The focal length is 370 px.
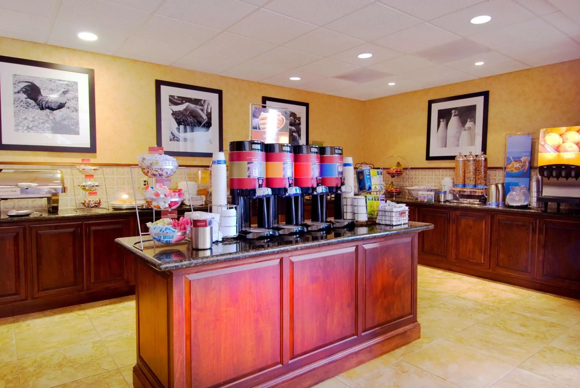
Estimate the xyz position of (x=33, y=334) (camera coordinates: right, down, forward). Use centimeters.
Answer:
(-213, 116, 310)

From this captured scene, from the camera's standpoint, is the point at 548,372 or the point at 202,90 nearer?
the point at 548,372

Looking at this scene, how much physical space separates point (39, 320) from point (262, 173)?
2626 mm

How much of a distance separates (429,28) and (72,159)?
157 inches

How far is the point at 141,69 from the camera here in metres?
4.62

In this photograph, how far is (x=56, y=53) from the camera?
13.3 feet

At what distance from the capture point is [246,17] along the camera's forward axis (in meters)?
3.33

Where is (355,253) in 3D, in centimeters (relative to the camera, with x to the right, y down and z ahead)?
(44, 41, 255)

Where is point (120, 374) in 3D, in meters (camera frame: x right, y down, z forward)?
(-1.12, 1.20, 2.48)

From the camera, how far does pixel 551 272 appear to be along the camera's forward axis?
4.12 meters

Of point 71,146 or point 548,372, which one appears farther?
point 71,146

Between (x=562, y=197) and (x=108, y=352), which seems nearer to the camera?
(x=108, y=352)

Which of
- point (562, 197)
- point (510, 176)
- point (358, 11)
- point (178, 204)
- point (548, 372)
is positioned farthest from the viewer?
point (510, 176)

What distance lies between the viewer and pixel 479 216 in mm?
4695

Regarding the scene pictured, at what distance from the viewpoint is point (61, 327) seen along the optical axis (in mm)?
3242

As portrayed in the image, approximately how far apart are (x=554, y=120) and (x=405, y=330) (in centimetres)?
353

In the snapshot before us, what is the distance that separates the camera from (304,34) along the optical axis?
12.2 feet

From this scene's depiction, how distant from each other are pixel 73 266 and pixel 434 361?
3354 mm

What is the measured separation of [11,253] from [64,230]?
0.46 meters

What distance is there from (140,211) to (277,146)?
221cm

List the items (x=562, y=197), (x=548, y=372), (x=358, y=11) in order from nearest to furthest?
(x=548, y=372) < (x=358, y=11) < (x=562, y=197)

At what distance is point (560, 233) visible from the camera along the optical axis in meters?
4.01

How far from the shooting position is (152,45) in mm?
4035
